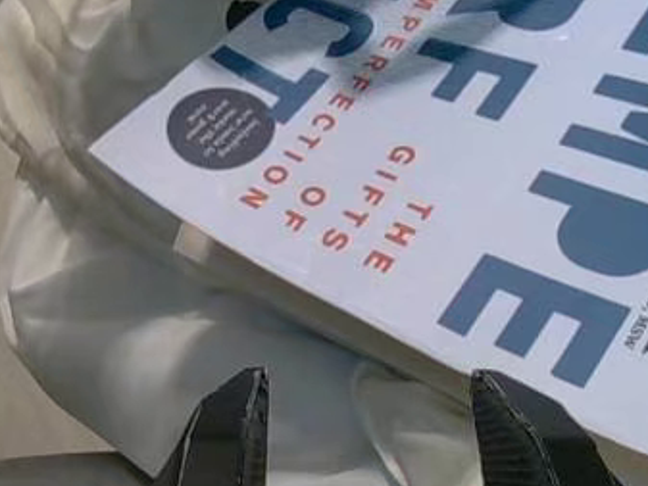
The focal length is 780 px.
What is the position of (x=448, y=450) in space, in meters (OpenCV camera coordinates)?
(0.033, 0.055, 0.203)

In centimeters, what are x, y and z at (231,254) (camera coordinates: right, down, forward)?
(-2.7, 0.3, 22.0)

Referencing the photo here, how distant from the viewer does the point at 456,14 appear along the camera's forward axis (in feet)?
0.813

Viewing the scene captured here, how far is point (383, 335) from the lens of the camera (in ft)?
0.622

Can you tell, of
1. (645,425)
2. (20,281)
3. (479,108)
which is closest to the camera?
(645,425)

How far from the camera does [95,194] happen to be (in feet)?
1.036

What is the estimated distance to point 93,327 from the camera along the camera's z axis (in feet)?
1.021

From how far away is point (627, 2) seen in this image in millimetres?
232

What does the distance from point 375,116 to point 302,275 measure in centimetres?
5.7

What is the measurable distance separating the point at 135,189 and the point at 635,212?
5.67 inches

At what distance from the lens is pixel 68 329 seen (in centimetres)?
31.7

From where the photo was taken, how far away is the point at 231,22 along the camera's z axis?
294mm

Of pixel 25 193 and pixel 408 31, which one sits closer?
pixel 408 31

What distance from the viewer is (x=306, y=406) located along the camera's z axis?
0.234 metres

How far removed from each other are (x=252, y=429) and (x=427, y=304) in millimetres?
101

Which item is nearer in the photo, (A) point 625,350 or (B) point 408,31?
(A) point 625,350

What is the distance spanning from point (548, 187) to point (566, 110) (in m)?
0.027

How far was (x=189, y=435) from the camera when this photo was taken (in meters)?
0.090

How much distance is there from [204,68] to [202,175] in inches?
1.87

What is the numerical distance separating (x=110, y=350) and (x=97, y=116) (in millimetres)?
99

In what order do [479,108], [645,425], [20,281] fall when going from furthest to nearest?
[20,281] > [479,108] > [645,425]

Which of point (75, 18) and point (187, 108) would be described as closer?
point (187, 108)

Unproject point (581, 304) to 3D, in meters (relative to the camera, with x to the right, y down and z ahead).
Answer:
(0.058, 0.014, 0.175)
